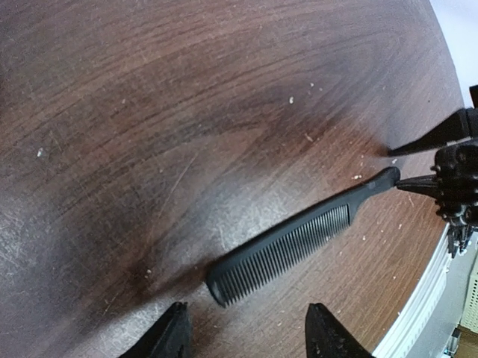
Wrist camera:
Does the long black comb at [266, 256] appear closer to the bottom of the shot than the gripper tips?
no
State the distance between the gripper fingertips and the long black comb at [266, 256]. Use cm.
4.5 centimeters
